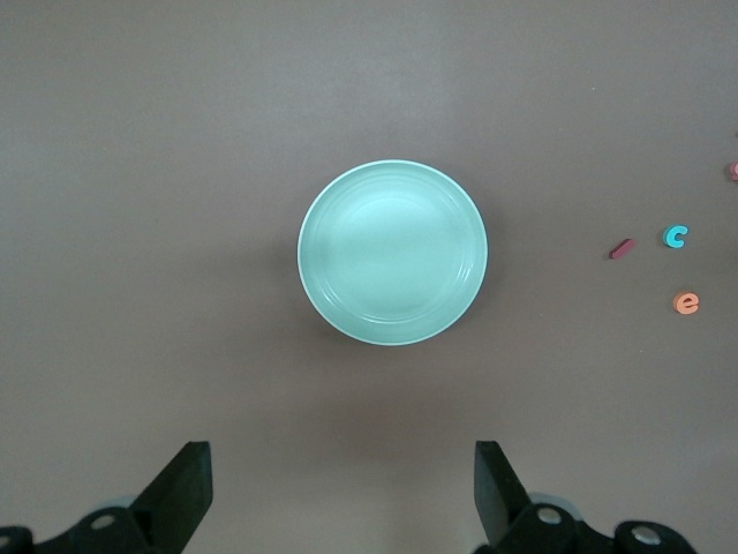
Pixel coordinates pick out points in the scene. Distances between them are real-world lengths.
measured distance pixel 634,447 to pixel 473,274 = 32.9 cm.
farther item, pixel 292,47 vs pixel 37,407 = Pixel 37,407.
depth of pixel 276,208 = 47.5 cm.
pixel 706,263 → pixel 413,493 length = 44.5 cm.
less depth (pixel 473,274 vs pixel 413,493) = Pixel 473,274.
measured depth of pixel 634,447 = 56.6 cm.
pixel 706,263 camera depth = 50.3 cm.
